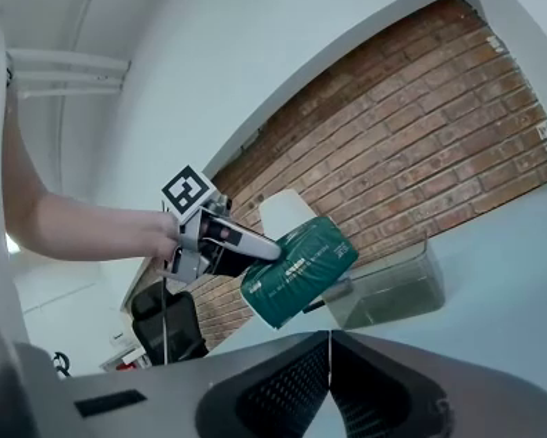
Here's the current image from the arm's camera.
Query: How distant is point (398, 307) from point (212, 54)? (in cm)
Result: Roughly 110.1 centimetres
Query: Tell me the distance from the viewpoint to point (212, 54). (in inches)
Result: Roughly 31.5 inches
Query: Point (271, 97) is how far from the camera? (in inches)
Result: Roughly 26.4 inches
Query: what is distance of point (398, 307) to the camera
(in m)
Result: Roughly 0.270 metres
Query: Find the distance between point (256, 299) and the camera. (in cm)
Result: Roughly 27.4 centimetres
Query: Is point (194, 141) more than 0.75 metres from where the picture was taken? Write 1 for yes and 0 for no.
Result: 1
